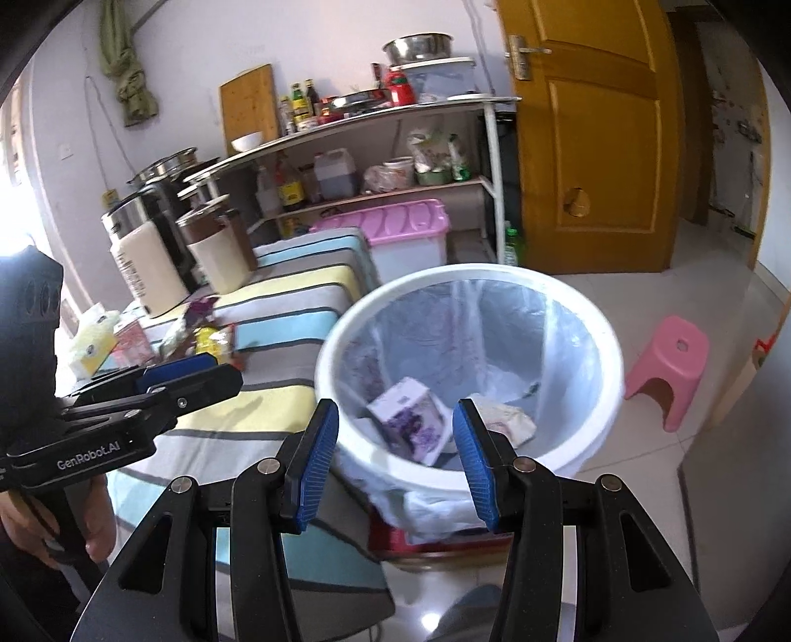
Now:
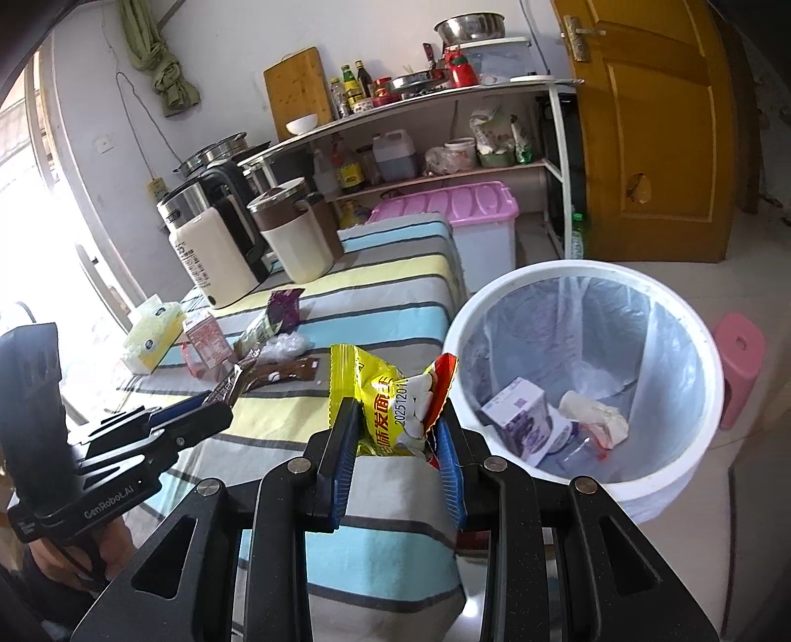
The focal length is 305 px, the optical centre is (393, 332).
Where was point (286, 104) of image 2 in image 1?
[237, 121]
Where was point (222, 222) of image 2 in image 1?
[158, 236]
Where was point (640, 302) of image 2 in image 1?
[538, 302]
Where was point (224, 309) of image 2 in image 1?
[158, 318]
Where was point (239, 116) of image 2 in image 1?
[192, 130]
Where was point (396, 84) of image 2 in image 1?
[338, 103]
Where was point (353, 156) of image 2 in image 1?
[295, 174]
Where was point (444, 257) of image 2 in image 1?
[349, 268]
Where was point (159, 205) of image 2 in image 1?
[105, 217]
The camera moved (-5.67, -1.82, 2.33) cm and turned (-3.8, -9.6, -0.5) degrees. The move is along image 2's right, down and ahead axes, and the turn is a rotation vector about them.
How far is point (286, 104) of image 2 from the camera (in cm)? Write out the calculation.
In image 1: (237, 121)
Lens distortion: too large to triangulate
Depth ≈ 106.4 cm
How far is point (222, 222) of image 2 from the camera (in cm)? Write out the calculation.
In image 1: (158, 236)
Lens distortion: too large to triangulate
Depth ≈ 40.2 cm
